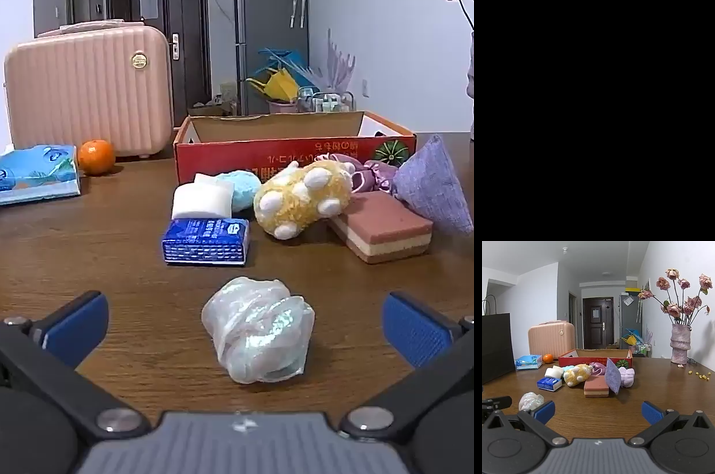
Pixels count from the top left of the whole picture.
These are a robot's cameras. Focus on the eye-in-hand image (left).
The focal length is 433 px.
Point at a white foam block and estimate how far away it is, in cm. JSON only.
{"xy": [202, 199], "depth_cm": 42.3}
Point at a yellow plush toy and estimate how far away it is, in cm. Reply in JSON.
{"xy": [302, 197], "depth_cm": 40.7}
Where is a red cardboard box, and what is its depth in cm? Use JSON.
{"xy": [296, 144], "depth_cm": 55.3}
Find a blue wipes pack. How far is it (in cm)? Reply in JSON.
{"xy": [33, 172], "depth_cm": 54.9}
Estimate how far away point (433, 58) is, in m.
1.448
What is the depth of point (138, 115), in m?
0.734
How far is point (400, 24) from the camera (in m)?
1.674
